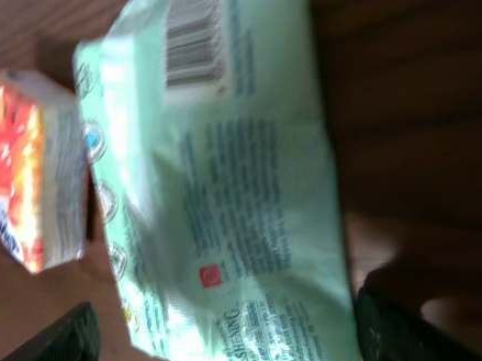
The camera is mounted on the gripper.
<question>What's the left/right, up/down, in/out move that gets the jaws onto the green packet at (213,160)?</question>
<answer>left: 0.1 centimeters; up: 4.3 centimeters; forward: 1.0 centimeters</answer>
